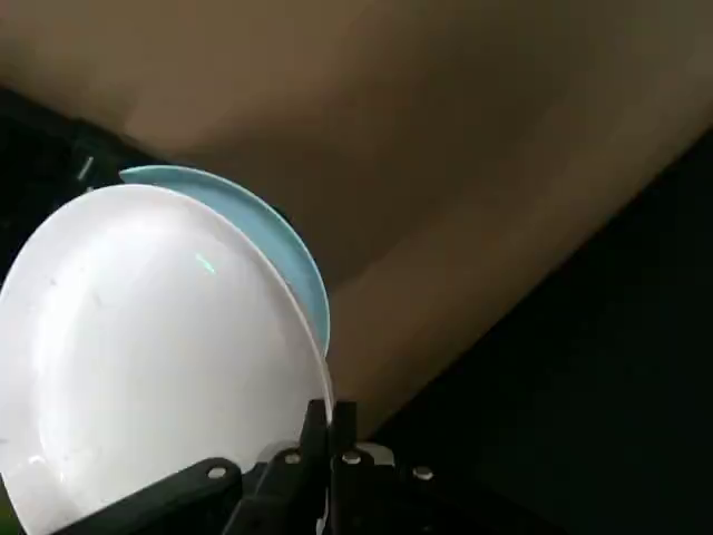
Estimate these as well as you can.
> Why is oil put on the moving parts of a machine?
Oil reduces friction and wear between parts that rub together.
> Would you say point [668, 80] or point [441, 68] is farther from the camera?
point [668, 80]
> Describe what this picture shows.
A dark gripper holds the edge of a shiny white plate, with a light blue curved dish behind it and a plain brown surface beyond.
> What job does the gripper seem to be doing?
It seems to be picking up or moving a dish.
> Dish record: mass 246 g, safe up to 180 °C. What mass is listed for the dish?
246 g
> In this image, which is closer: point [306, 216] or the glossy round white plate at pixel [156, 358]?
glossy round white plate at pixel [156, 358]
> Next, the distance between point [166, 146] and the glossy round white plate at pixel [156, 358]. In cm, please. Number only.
15
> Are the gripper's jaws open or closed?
Closed on a rim
